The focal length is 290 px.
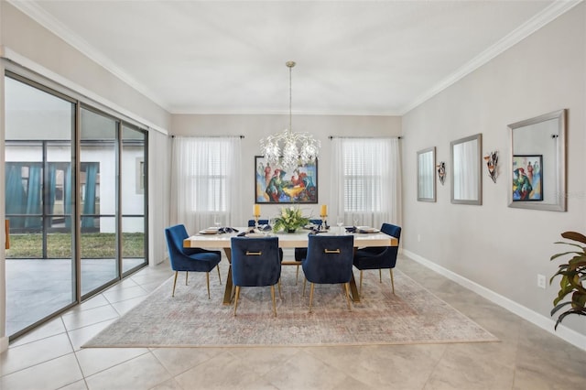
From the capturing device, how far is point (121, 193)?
4059mm

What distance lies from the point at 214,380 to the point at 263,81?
3.59m

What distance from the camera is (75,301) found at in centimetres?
316

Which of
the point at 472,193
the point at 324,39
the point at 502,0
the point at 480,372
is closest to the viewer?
the point at 480,372

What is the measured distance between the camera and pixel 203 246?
3.07 metres

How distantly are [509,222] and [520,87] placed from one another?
53.4 inches

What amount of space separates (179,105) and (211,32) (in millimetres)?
2761

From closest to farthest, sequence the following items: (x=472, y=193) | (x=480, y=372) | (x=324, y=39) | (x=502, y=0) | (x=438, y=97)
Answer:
(x=480, y=372) → (x=502, y=0) → (x=324, y=39) → (x=472, y=193) → (x=438, y=97)

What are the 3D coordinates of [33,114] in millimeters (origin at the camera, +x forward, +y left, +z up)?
(2723, 2422, 747)

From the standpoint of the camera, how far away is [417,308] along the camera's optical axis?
309 cm

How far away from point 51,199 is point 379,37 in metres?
3.69

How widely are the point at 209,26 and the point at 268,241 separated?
2121 millimetres

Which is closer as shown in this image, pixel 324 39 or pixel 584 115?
pixel 584 115

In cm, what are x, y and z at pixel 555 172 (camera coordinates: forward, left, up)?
(253, -227, 19)

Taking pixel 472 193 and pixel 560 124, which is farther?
pixel 472 193

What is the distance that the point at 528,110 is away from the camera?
2.80 metres

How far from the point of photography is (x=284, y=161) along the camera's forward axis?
13.3ft

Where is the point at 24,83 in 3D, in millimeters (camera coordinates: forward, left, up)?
(2533, 2333, 966)

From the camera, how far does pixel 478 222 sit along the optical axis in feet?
11.5

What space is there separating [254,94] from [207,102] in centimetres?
100

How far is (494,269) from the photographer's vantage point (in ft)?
10.6

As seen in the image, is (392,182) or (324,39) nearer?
(324,39)

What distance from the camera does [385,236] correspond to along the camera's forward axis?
3.25 metres
